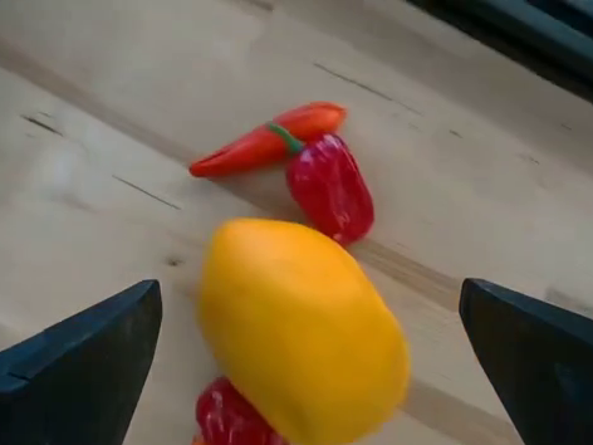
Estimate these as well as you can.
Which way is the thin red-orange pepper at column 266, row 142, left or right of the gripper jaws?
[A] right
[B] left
[B]
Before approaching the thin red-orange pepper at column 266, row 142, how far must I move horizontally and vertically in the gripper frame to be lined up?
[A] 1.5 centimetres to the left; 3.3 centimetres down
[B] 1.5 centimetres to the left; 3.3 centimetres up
[B]
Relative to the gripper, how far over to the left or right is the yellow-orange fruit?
0.5 centimetres to the left
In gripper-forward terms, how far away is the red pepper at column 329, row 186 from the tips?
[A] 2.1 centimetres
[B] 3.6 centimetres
[B]
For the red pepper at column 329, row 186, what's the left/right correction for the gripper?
0.6 centimetres to the right
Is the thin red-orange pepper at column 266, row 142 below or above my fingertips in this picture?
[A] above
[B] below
[A]
